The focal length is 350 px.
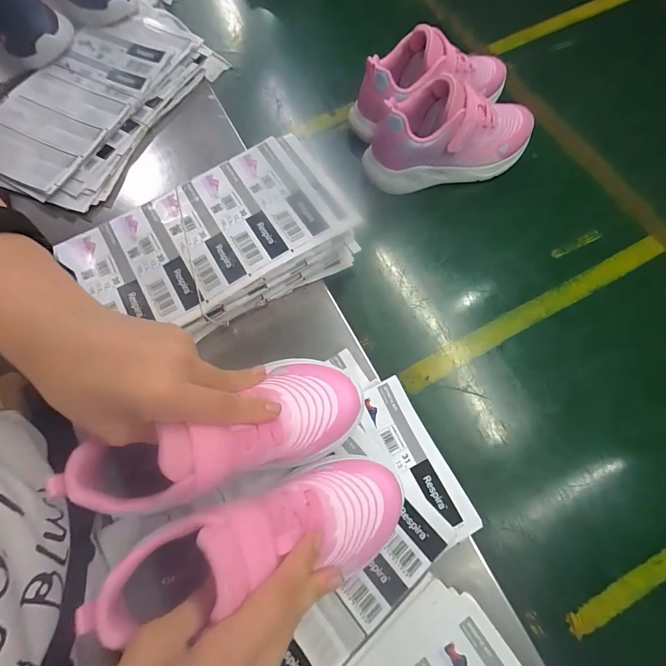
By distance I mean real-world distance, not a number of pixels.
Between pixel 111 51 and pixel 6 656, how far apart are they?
1.937ft

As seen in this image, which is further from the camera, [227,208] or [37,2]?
[37,2]

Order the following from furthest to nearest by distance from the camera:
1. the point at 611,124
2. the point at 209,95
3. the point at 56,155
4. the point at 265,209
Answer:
the point at 611,124 → the point at 209,95 → the point at 56,155 → the point at 265,209

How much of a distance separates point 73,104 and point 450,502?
0.590m

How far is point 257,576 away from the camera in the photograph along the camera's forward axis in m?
0.194

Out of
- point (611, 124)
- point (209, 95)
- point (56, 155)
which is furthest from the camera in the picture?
point (611, 124)

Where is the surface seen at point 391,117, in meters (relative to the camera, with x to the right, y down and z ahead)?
(0.061, -0.224, 0.364)

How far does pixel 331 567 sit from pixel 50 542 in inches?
7.28

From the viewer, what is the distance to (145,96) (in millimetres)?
416

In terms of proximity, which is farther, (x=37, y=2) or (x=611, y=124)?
(x=611, y=124)

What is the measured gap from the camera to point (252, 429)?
0.235 m

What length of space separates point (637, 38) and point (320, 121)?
527mm

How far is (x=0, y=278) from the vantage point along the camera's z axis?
0.667ft

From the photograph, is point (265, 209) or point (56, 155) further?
point (56, 155)

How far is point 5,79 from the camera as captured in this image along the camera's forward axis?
1.487 feet

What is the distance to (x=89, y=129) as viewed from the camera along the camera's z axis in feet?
1.317

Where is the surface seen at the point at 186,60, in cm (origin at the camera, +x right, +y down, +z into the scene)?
(-18.1, -33.9, 43.4)

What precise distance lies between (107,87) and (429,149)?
0.390 meters

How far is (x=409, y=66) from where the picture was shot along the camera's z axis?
0.430m

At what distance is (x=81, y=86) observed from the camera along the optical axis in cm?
42.3

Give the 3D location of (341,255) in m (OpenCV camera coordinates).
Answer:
(0.008, -0.079, 0.353)

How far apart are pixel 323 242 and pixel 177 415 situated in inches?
7.63

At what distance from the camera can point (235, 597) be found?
0.184 meters
